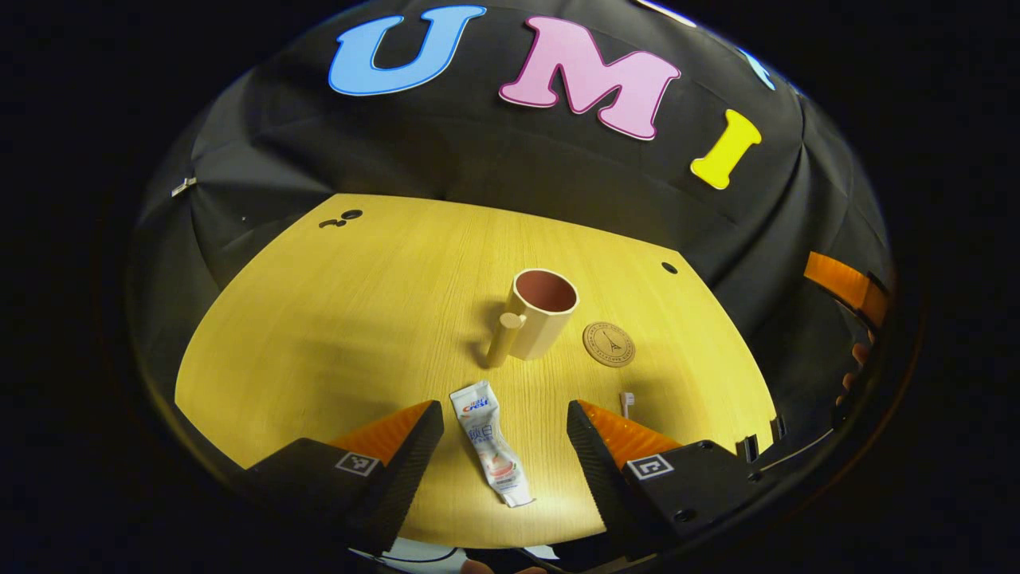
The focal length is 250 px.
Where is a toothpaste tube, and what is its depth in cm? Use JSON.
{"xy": [476, 405], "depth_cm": 24.2}
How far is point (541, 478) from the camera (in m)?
0.198
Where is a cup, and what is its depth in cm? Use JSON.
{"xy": [543, 293], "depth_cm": 30.9}
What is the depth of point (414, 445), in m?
0.085
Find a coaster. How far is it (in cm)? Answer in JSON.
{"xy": [607, 340], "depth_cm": 35.9}
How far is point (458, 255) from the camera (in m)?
0.442
